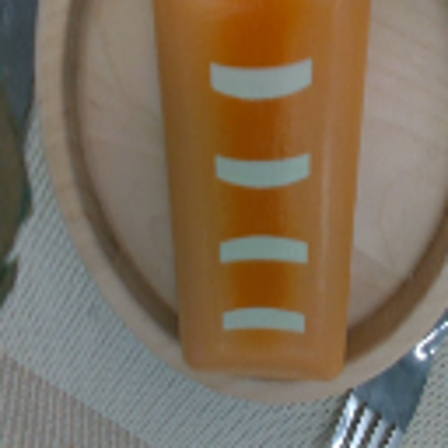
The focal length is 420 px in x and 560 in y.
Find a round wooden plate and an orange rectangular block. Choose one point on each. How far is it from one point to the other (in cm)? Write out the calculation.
Round wooden plate: at (99, 82), depth ~ 13.0 cm
Orange rectangular block: at (260, 99), depth ~ 10.1 cm
Offset across the image ~ 4.7 cm
Depth offset = 13.0 - 10.1 = 2.9 cm
Total distance = sqrt(offset across the image**2 + depth offset**2) = sqrt(4.7**2 + 2.9**2) = 5.5 cm
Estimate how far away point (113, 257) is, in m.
0.143
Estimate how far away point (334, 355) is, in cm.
12.6
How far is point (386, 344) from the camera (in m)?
0.129
